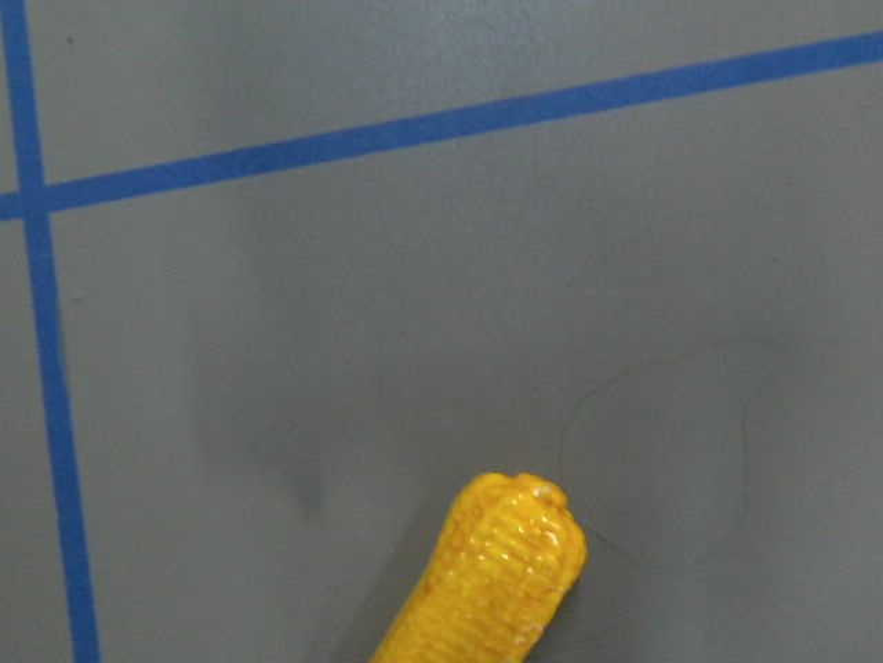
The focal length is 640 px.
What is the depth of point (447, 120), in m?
0.220
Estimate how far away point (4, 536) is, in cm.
22.8
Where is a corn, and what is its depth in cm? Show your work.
Pixel: (507, 560)
Edge pixels: (431, 557), (550, 619)
Size in pixels = √((550 - 431)² + (619 - 557)²) = 134 px
Actual size ≈ 4.0 cm
Depth = focal length × actual size / size in pixels = 640 × 4.0 / 134 = 19.1 cm
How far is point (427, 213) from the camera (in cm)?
22.0
